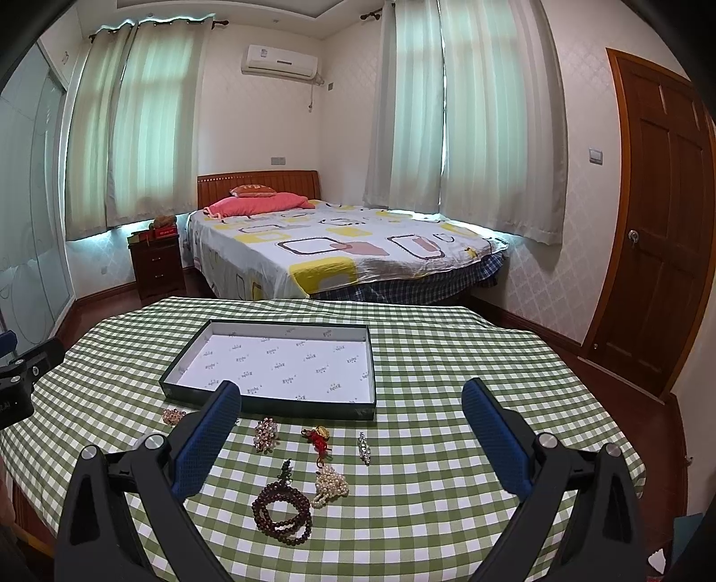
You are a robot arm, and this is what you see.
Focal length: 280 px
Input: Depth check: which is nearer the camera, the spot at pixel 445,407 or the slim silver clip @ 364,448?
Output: The slim silver clip @ 364,448
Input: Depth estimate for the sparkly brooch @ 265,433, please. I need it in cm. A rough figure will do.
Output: About 31 cm
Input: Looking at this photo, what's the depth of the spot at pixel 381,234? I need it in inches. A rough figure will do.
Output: About 50 in
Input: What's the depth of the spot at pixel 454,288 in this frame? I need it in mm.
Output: About 1300 mm
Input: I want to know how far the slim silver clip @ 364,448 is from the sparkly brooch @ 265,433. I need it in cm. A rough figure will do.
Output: About 12 cm
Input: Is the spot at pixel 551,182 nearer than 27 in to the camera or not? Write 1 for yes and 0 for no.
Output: 0
